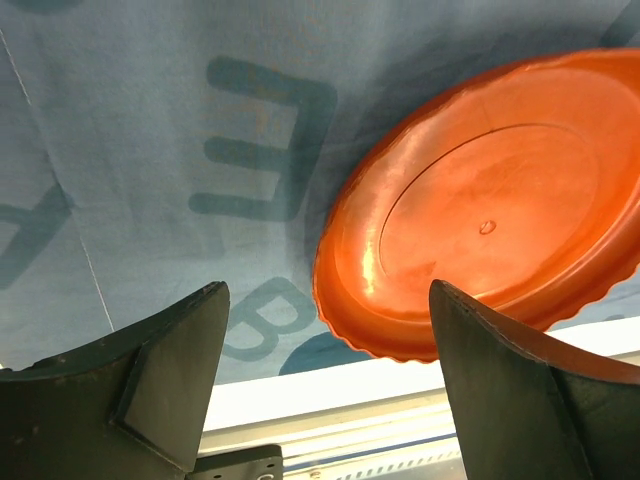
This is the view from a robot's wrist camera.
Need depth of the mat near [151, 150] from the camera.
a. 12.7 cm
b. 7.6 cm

a. 12.7 cm

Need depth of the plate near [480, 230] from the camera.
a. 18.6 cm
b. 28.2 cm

a. 18.6 cm

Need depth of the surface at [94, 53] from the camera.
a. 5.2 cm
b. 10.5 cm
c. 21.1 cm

b. 10.5 cm

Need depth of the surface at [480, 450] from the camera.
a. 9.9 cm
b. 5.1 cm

a. 9.9 cm

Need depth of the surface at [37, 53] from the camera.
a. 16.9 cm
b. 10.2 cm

b. 10.2 cm

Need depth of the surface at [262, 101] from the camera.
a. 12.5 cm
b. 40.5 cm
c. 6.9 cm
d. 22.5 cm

a. 12.5 cm

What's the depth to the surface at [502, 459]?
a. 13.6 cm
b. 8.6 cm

b. 8.6 cm

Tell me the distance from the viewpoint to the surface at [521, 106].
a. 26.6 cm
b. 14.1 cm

b. 14.1 cm

